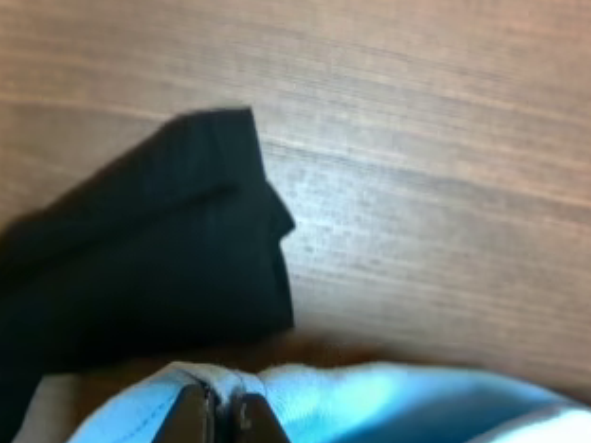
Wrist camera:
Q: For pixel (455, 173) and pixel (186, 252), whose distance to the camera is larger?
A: Comparing pixel (455, 173) with pixel (186, 252), the object at greater depth is pixel (455, 173).
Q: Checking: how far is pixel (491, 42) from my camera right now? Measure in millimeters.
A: Measured from the camera, pixel (491, 42) is 338 mm away.
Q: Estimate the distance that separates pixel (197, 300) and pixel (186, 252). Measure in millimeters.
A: The straight-line distance between pixel (197, 300) and pixel (186, 252) is 25 mm.
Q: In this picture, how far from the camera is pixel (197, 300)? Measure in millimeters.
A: Seen from the camera, pixel (197, 300) lies at a depth of 268 mm.
